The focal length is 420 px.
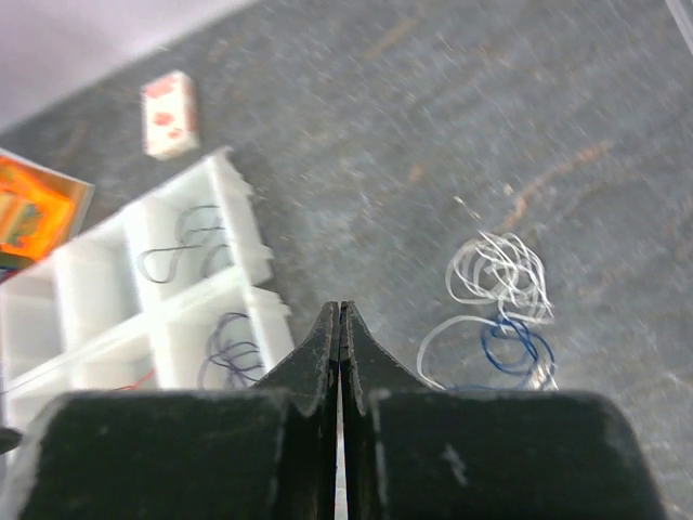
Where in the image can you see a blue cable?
[518, 349]

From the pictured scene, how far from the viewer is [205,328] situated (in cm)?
48.8

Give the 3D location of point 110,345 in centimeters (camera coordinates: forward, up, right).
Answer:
(46.0, -9.2, -25.6)

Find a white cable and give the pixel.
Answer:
[500, 271]

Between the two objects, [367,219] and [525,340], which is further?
[367,219]

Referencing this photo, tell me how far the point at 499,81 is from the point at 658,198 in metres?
0.189

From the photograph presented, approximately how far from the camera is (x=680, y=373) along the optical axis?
0.340 meters

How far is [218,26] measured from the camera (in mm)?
606

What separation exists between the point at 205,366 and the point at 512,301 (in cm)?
32.7

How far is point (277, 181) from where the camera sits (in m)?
0.516

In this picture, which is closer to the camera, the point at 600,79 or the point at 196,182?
the point at 600,79

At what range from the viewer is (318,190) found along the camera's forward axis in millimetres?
494

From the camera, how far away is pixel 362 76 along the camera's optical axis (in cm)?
50.2

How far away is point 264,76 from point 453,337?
16.07 inches

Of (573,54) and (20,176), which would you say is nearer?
(573,54)

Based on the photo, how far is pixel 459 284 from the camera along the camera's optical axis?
0.416 meters

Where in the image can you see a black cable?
(161,250)

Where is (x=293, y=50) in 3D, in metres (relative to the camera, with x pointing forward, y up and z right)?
(0.547, 0.273, -0.066)

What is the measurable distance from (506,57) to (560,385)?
1.089ft

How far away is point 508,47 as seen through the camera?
1.457 feet
